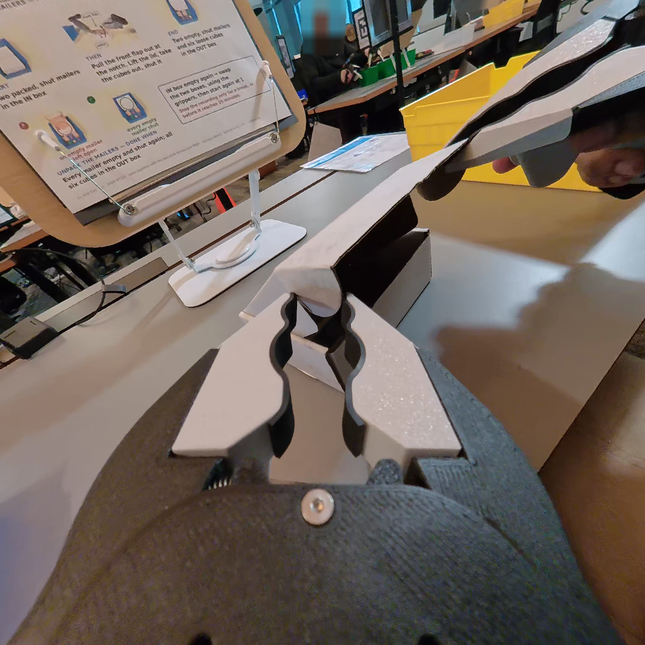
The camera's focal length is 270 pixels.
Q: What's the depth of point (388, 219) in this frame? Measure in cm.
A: 22.5 cm.
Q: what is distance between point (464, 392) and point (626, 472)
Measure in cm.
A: 20.1 cm.
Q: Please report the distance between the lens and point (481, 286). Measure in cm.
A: 24.9 cm.
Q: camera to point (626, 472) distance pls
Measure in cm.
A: 17.7 cm.
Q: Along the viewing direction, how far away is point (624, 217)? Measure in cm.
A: 25.5 cm.
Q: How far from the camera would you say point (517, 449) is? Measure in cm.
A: 6.4 cm.
